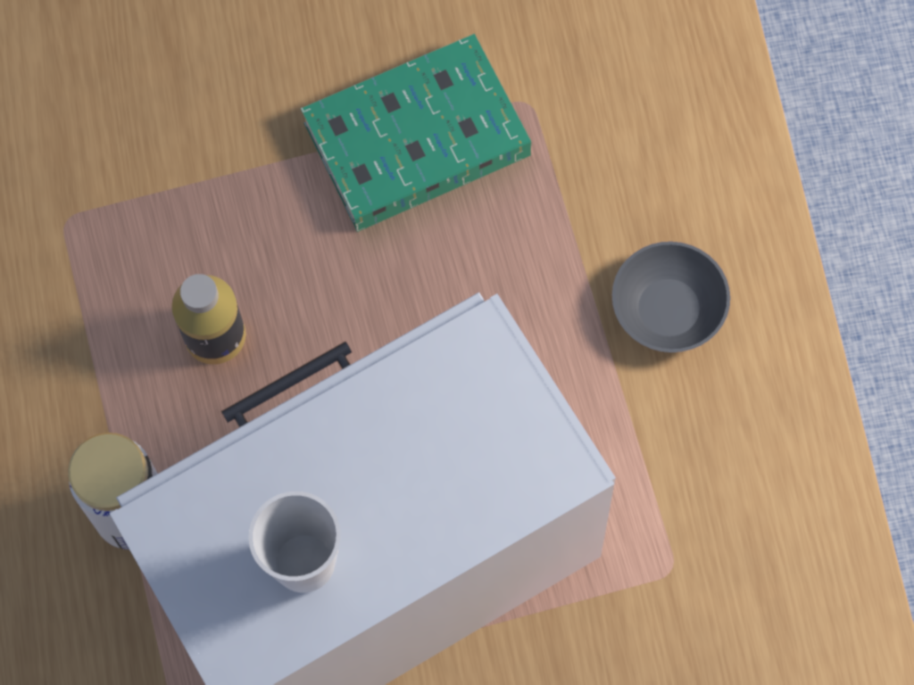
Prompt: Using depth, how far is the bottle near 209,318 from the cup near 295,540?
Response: 0.29 m.

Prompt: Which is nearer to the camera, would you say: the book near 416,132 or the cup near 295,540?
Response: The cup.

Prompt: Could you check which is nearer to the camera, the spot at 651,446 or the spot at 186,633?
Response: The spot at 186,633.

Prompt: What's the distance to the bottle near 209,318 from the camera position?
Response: 1.87 m.

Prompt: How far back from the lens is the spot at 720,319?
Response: 1.92 m.

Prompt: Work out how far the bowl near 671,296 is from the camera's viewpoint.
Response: 1.96 m.

